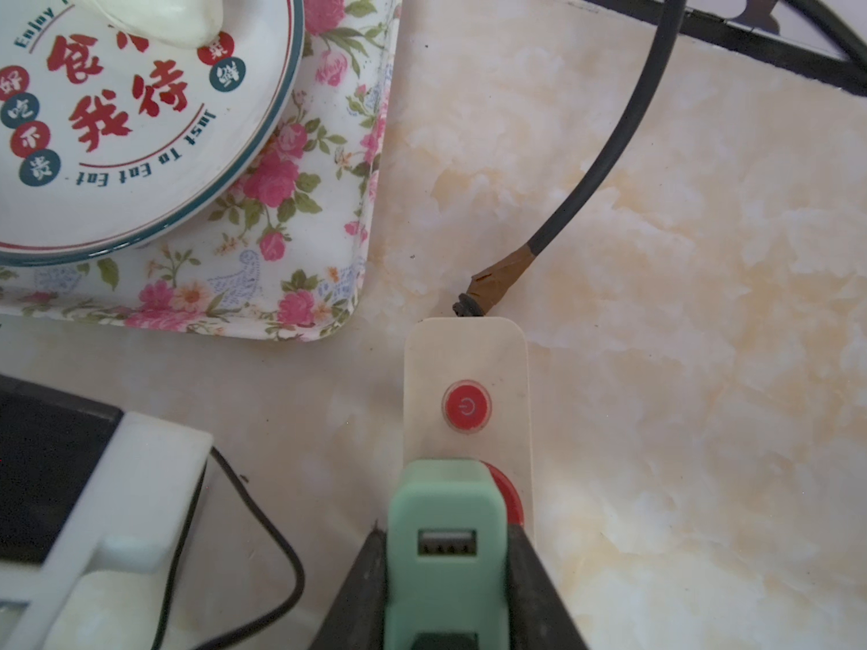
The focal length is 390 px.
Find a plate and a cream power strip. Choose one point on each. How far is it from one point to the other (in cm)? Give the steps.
Plate: pixel (221, 178), depth ≈ 15.9 cm
Cream power strip: pixel (465, 353), depth ≈ 14.3 cm
Offset across the image ≈ 11.9 cm
Depth offset = 15.9 − 14.3 = 1.6 cm
Distance = √(offset across the image² + depth offset²) = √(11.9² + 1.6²) = 12.0 cm
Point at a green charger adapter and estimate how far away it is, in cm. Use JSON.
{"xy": [447, 573], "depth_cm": 8.1}
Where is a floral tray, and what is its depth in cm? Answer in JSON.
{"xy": [292, 285], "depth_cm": 17.6}
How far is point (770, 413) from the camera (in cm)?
16.6
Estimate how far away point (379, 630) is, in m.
0.078
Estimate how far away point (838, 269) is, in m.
0.178
